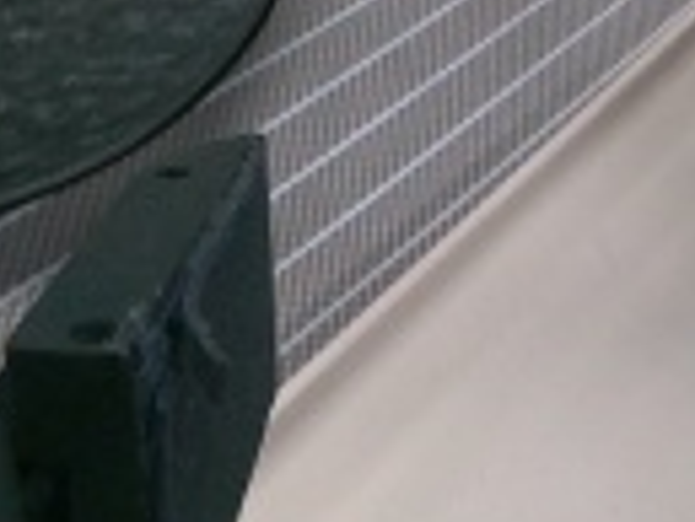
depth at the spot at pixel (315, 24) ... 26.4 cm
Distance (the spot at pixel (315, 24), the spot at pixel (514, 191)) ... 6.2 cm
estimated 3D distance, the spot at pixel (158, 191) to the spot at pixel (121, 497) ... 2.8 cm
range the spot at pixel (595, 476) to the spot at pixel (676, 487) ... 1.8 cm
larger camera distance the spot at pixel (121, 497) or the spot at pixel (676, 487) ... the spot at pixel (676, 487)
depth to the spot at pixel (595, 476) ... 22.2 cm
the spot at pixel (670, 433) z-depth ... 23.1 cm
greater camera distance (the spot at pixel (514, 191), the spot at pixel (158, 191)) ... the spot at pixel (514, 191)
